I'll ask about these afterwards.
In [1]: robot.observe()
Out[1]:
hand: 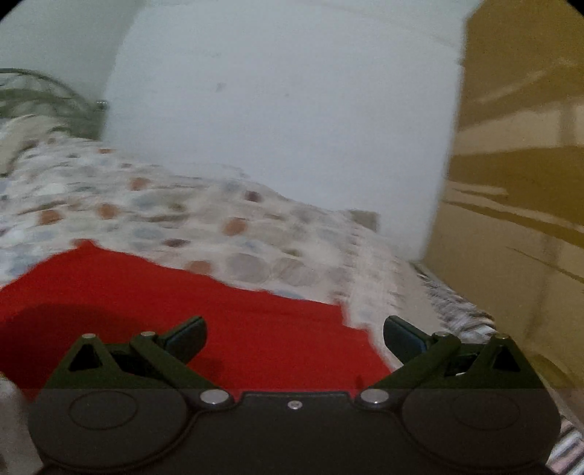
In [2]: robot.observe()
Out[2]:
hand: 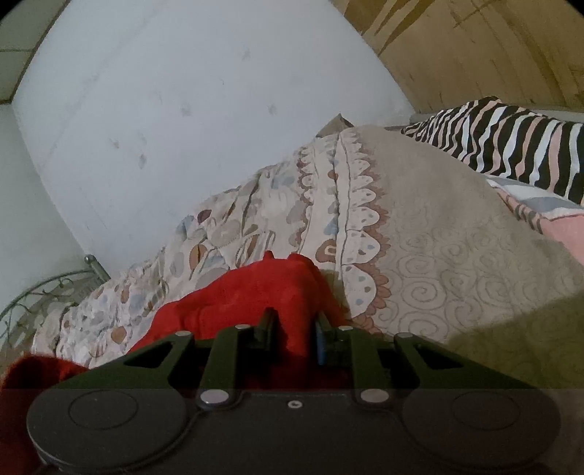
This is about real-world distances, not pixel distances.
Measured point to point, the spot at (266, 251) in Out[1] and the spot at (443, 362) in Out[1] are 47.3 centimetres apart.
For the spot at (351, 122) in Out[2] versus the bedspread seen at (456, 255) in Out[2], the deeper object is the spot at (351, 122) in Out[2].
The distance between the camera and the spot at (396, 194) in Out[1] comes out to 143.3 centimetres.
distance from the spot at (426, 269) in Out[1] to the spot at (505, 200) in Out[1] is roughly 64.2 centimetres
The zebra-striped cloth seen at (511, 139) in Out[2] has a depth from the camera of 24.0 centimetres.
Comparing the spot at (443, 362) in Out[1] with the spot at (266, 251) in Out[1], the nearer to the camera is the spot at (443, 362) in Out[1].
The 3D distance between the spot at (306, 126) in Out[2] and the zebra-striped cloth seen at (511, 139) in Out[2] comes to 116.2 centimetres.
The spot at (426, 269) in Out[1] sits 134.6 centimetres from the camera.
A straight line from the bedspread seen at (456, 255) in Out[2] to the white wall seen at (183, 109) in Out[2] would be 154.7 centimetres long.
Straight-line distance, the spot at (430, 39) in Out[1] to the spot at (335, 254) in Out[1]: 164.5 centimetres.
